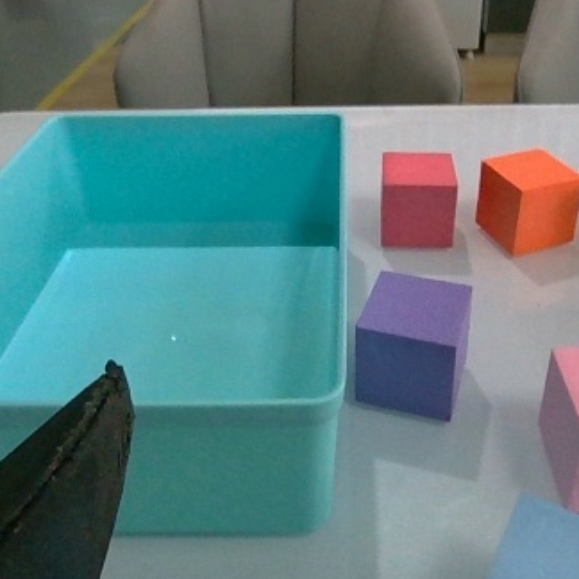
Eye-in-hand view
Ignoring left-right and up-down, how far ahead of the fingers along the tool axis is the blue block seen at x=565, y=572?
About 9.2 cm
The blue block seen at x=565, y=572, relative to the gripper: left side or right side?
Right
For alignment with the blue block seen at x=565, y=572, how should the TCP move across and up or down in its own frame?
8.0 cm right, 19.1 cm down
